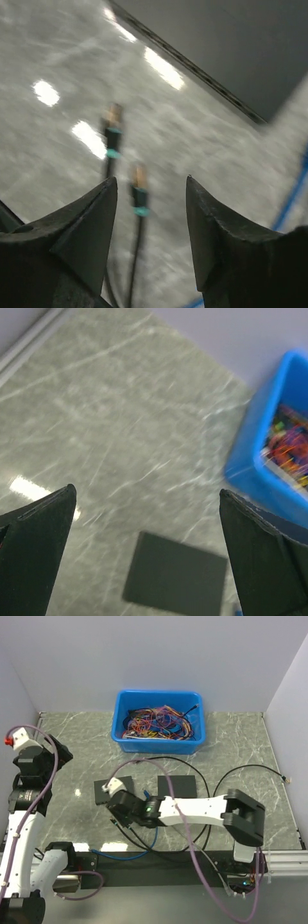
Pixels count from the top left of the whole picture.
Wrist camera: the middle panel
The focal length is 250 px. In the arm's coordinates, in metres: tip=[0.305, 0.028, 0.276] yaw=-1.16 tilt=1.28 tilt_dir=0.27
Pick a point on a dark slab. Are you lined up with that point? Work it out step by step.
Dark slab: at (177, 578)
Spot straight below the gripper: (79, 531)
Gap right in the image ≈ 0.148 m
Gap up in the image ≈ -0.063 m
Image right, in the arm's axes = (cos(yaw), sin(yaw)) = (cos(-1.16), sin(-1.16)) = (0.399, -0.917)
Image up, in the arm's axes = (-sin(yaw), cos(yaw)) = (0.917, 0.399)
Move = gap right × image right + gap up × image up = 0.148 × (0.399, -0.917) + (-0.063) × (0.917, 0.399) = (0.001, -0.161) m
Target = tip + move = (0.305, 0.028) + (0.001, -0.161) = (0.306, -0.133) m
Distance to move = √(0.001² + (-0.161)²) = 0.161 m
Lined up (within 0.02 m)? 0.161 ≥ 0.02, so no
